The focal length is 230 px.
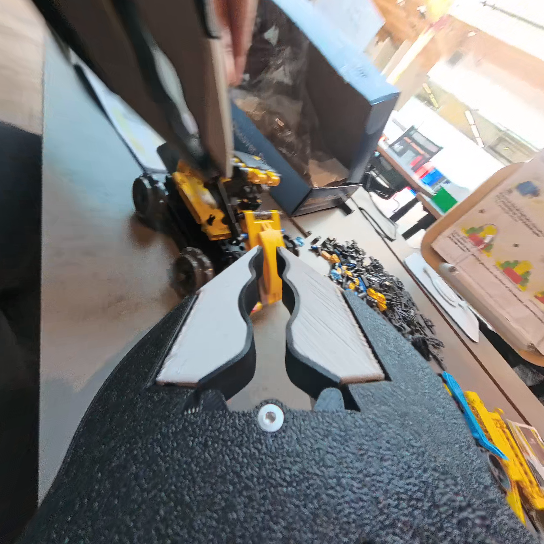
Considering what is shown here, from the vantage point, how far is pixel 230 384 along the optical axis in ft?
0.23

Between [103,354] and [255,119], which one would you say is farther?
[255,119]

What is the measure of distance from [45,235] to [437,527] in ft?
0.72

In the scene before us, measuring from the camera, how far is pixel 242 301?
92 mm

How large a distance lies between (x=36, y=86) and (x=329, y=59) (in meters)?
1.75

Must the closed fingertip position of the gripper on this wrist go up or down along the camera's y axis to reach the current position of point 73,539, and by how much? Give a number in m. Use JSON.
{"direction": "down", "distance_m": 0.057}

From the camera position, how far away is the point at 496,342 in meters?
1.42

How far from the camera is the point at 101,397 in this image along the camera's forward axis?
59 mm

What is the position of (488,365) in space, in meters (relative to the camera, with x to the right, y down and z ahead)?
(0.424, 0.184, 0.448)

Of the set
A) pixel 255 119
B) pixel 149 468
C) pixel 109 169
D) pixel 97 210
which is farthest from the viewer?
pixel 255 119

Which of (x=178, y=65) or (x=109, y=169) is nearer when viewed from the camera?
(x=178, y=65)

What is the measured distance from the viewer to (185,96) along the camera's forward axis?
0.384ft

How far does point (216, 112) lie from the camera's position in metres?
0.12

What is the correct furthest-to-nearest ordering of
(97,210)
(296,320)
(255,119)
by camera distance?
(255,119), (97,210), (296,320)

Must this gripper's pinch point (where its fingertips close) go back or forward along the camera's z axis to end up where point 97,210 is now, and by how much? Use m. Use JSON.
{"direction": "forward", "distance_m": 0.029}

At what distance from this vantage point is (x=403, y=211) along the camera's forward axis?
6.336 feet

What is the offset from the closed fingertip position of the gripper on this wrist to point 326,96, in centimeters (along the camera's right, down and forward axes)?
(8.0, -24.4, 18.3)

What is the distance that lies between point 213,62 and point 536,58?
22.634 feet

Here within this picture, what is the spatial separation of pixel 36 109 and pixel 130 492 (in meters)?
1.73

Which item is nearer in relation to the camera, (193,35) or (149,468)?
(149,468)

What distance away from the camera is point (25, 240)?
0.27 m

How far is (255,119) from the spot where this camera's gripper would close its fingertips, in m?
0.31

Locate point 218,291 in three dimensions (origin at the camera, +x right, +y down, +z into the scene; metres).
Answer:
(-0.022, 0.008, 0.096)

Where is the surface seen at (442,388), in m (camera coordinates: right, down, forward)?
(0.046, 0.032, 0.062)

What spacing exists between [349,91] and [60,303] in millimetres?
346

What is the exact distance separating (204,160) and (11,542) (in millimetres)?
192

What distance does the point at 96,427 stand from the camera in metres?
0.05
